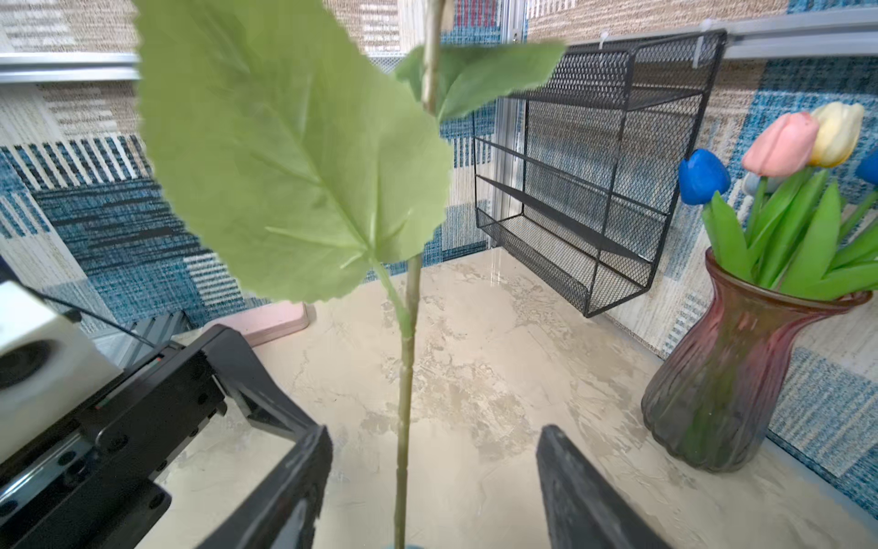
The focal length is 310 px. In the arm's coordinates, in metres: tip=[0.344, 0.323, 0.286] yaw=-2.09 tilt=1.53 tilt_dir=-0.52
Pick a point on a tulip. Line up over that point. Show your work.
Tulip: pixel (778, 155)
Where the gripper would land: below the image
Gap right in the image ≈ 0.258 m
Gap up in the image ≈ 0.175 m
Image right, in the arm's axes = (cos(yaw), sin(yaw)) = (cos(-2.09), sin(-2.09)) = (-0.496, -0.868)
Image up, in the arm's axes = (-sin(yaw), cos(yaw)) = (0.868, -0.496)
Move = gap right · image right + gap up · image up = 0.258 · (-0.496, -0.868) + 0.175 · (0.868, -0.496) = (0.024, -0.311) m
Goal = tip + move = (0.344, 0.323) + (0.024, -0.311) = (0.368, 0.012) m
Distance to move = √(0.024² + (-0.311)²) = 0.312 m
Lined up before moving (within 0.02 m)? 0.312 ≥ 0.02, so no
